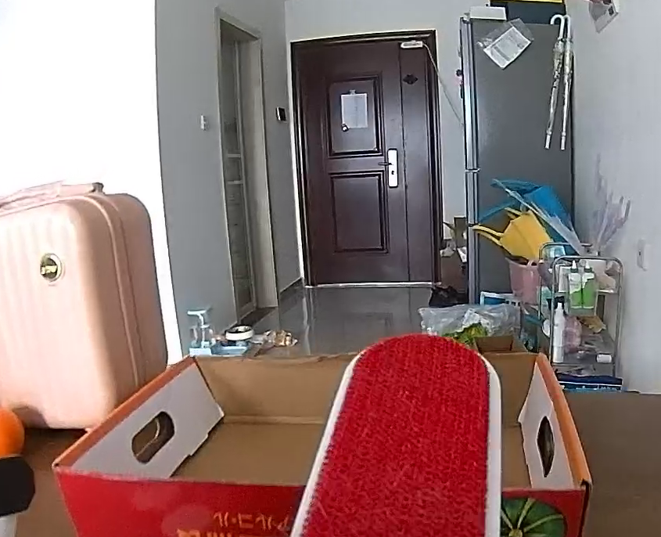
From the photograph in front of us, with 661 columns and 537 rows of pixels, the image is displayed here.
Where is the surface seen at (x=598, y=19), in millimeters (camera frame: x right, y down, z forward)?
(1021, -1080, 2050)

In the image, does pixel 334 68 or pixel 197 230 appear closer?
pixel 197 230

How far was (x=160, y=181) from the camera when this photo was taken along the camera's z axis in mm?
2785

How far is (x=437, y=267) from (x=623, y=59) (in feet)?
10.01

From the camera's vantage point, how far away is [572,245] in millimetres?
2126

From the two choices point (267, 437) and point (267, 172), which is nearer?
point (267, 437)

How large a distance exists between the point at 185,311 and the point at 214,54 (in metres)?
1.58

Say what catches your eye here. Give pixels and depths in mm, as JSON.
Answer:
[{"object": "red-faced lint brush", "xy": [403, 499], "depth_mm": 128}, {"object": "box", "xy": [203, 514], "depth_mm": 309}]

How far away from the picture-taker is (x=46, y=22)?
2739 millimetres

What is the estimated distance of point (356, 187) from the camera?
4.78 meters

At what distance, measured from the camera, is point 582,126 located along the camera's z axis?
2.54 meters

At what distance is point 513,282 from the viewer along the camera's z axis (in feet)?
8.90

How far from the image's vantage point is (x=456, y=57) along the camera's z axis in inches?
172.55

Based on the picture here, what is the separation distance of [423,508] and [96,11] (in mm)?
3187

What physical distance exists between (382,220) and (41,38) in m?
2.99

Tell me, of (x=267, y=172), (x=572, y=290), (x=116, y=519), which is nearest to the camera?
(x=116, y=519)

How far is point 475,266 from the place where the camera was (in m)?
3.02

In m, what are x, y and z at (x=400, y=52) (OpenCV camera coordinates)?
(0.511, -1.784, 4.500)
